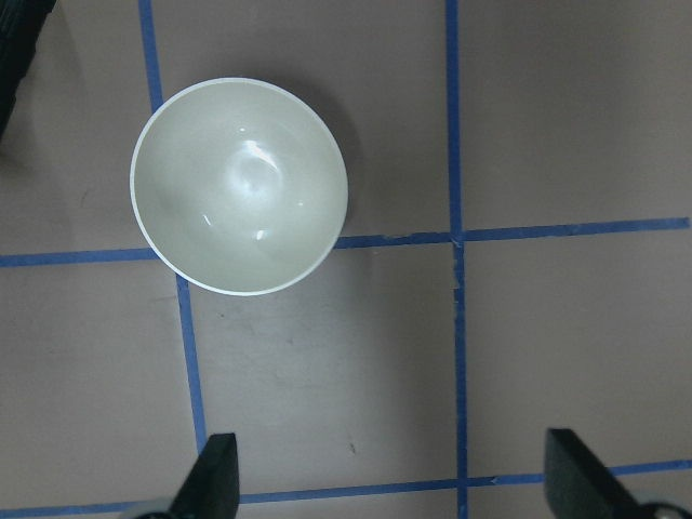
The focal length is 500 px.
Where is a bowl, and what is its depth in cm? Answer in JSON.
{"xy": [239, 188], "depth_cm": 41.5}
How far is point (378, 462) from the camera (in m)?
0.474
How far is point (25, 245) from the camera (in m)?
0.419
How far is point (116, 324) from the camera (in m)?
0.437
